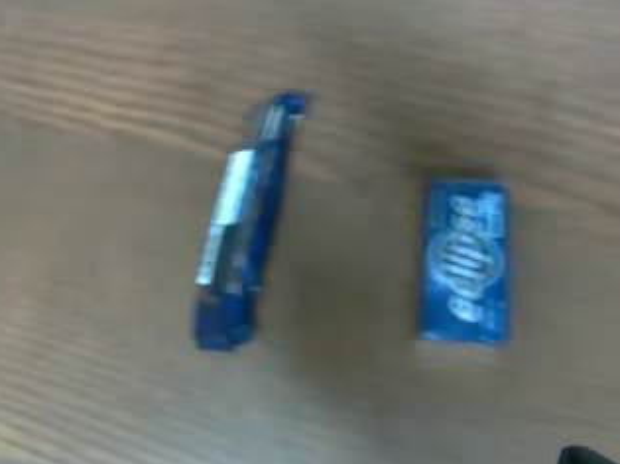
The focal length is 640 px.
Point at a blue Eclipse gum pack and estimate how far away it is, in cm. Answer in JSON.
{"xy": [467, 203], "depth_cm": 31.3}
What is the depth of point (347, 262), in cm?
33.6
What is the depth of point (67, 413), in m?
0.328
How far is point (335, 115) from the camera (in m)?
0.364
